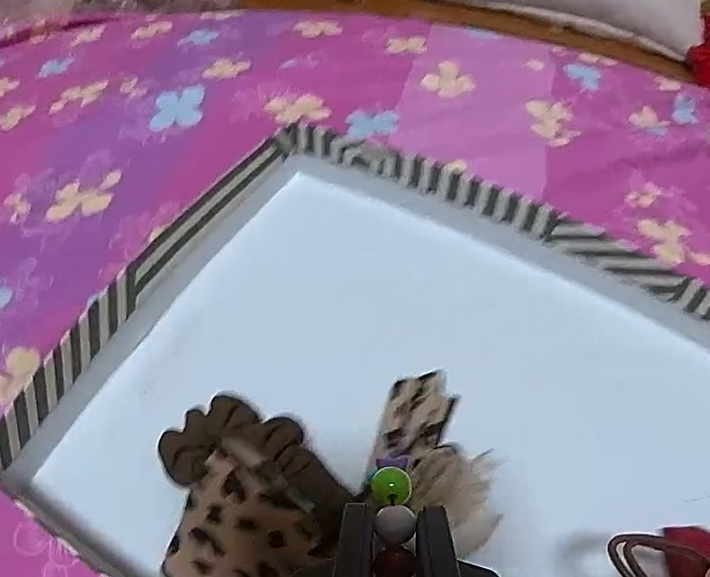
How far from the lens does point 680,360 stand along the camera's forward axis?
237mm

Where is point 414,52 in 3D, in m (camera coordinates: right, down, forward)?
(0.047, -0.205, 0.444)

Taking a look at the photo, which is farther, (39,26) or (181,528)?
(39,26)

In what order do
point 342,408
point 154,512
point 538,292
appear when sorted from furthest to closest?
point 538,292 → point 342,408 → point 154,512

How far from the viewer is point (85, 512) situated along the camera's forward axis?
0.18 meters

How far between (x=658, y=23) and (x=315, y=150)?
1.980 feet

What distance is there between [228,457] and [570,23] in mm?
708

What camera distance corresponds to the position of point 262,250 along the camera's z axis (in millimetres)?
272

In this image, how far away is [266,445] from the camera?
0.17m

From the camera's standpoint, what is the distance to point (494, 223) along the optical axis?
0.878 ft

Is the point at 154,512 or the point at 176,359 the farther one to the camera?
the point at 176,359

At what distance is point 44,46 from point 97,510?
1.726ft

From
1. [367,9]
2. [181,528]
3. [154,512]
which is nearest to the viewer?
[181,528]

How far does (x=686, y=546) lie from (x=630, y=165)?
25.8cm

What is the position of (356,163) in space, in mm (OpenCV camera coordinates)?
(0, -66, 286)

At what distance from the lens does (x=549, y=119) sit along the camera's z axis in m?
0.37

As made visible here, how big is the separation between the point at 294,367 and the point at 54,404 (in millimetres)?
101

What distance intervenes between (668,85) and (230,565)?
1.777 ft

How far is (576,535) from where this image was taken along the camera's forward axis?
0.594 feet

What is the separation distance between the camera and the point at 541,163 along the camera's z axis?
32.1cm

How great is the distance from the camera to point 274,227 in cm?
28.2

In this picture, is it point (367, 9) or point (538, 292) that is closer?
point (538, 292)

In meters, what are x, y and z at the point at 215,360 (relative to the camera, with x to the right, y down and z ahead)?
(-0.060, 0.030, 0.229)
